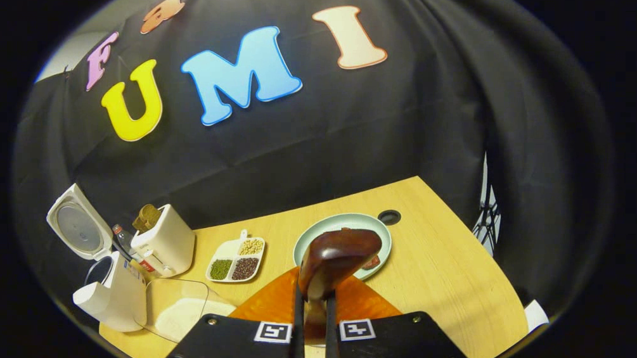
The estimated depth of the point at column 406, row 302 from the camera is 23.7 cm.
The point at column 390, row 106 sits 55.4 cm from the camera.
The point at column 184, row 244 has a depth from the camera of 47.5 cm.
The distance between the lens and the point at column 466, row 186 is 56.4 cm.
